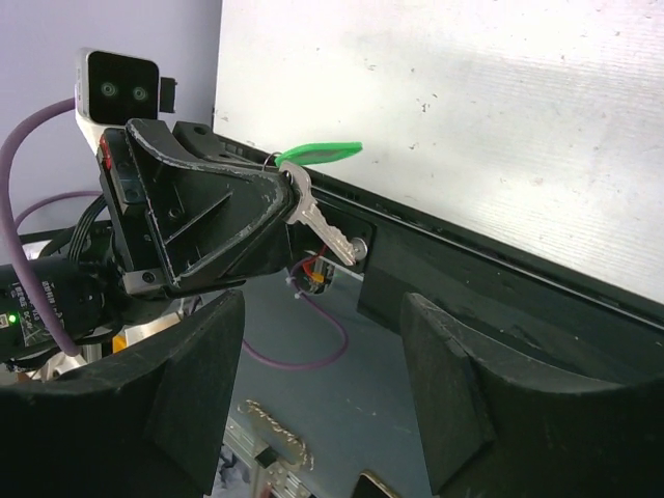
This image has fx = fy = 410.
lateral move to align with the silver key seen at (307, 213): left 6 mm
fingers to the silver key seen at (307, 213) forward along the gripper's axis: 39 mm
